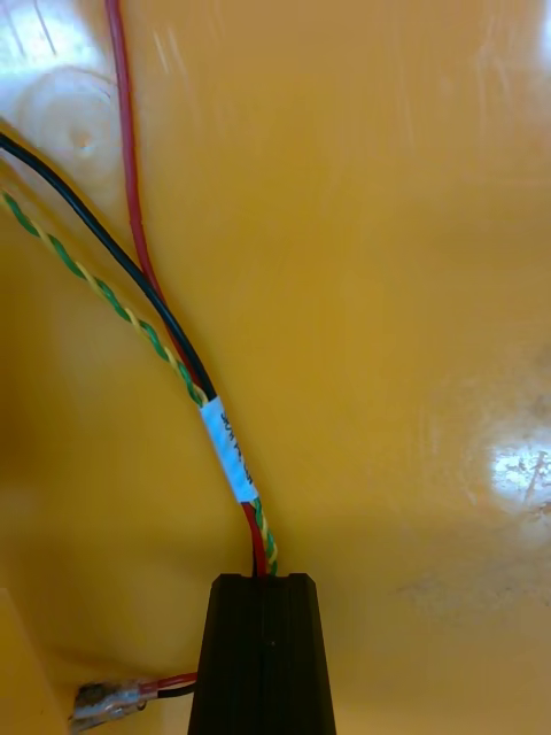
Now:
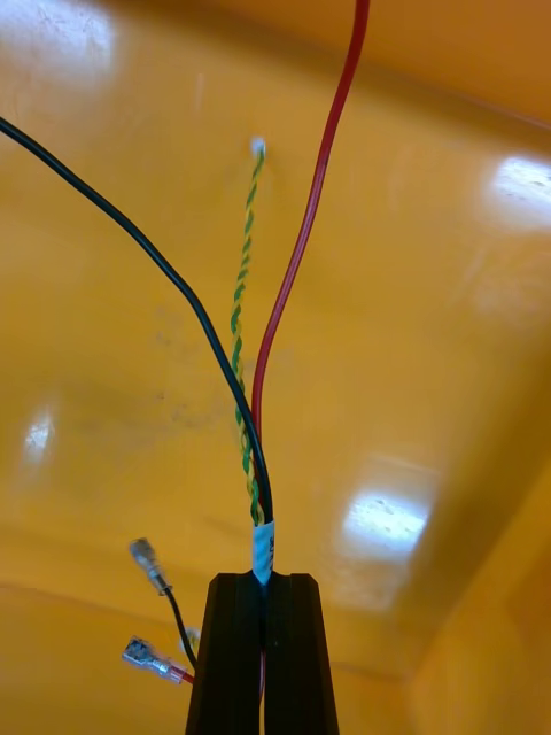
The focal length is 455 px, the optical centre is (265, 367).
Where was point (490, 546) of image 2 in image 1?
out of view
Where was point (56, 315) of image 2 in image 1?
[335, 429]
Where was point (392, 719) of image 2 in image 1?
out of view
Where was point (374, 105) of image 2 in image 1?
out of view
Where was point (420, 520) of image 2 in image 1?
out of view
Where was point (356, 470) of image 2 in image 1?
out of view
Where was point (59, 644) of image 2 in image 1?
out of view
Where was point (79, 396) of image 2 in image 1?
[397, 547]
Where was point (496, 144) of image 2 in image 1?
out of view
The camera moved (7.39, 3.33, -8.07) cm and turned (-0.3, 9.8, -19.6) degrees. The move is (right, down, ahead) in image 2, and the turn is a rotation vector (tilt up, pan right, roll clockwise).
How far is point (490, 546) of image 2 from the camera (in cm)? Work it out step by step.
Same point in image 1: out of view, so can't triangulate
Estimated depth ≈ 21.3 cm
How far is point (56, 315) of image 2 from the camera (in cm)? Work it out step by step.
Same point in image 1: (335, 429)
Lens distortion: small
Without the rotation = (335, 429) rotated by (0.3, -9.8, 19.6) degrees = (234, 433)
Parallax in x = 234 - 56 = 178 px
Pixels from centre = 234 - 265 = -31 px
Depth = (focal length × move right - pixels from centre × move ahead) / parallax = (455 × 7.39 - (-31) × (-8.07)) / 178 = (3362.45 - 250.17) / 178 = 3112.28 / 178 = 17.5 cm
